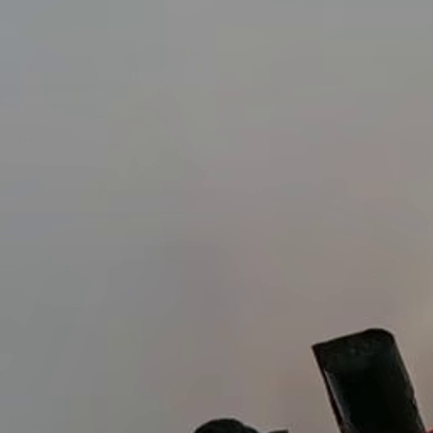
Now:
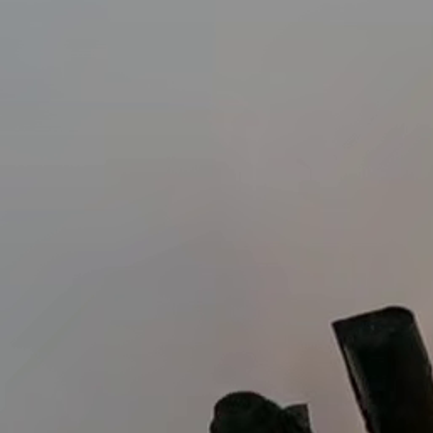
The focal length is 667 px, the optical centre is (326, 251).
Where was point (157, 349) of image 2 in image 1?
[135, 375]
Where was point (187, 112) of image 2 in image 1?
[163, 134]
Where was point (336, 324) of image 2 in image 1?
[316, 347]
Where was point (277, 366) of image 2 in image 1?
[258, 390]
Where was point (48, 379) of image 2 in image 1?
[22, 409]
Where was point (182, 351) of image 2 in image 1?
[161, 377]
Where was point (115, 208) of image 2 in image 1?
[90, 232]
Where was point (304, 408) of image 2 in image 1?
out of view
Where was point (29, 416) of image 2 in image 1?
out of view
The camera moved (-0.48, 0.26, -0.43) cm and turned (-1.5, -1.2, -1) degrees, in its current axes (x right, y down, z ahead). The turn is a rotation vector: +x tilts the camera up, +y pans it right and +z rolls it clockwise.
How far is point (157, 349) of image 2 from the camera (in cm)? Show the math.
In image 1: (135, 375)
Lens distortion: small
With the camera's turn undone = (135, 375) rotated by (1.5, 1.2, 1) degrees = (149, 353)
Parallax in x = 149 − 157 = -8 px, too small to triangulate
Depth by eye ≈ 44.8 cm
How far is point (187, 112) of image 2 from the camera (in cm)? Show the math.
In image 1: (163, 134)
Lens distortion: small
With the camera's turn undone = (163, 134) rotated by (1.5, 1.2, 1) degrees = (179, 114)
Parallax in x = 179 − 187 = -8 px, too small to triangulate
Depth by eye ≈ 43.5 cm
